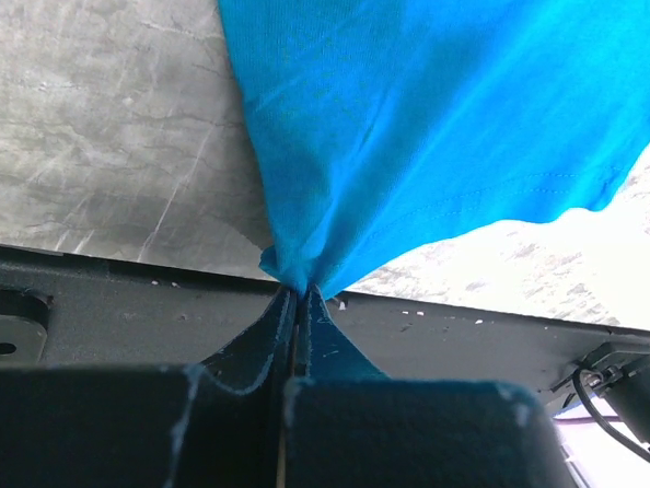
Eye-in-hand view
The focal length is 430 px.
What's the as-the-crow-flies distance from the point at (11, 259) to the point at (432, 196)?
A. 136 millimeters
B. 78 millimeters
A. 136 millimeters
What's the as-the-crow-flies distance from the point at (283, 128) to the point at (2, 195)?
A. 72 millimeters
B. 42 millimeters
A. 72 millimeters
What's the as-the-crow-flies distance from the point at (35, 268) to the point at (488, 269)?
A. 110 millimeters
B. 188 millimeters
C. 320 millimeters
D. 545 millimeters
B. 188 millimeters
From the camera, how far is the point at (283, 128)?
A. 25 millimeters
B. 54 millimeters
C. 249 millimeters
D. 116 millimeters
D. 116 millimeters
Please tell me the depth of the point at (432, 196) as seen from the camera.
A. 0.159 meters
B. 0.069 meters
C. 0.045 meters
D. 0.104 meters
A. 0.159 meters
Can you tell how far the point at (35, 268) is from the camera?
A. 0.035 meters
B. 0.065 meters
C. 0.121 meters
C. 0.121 meters
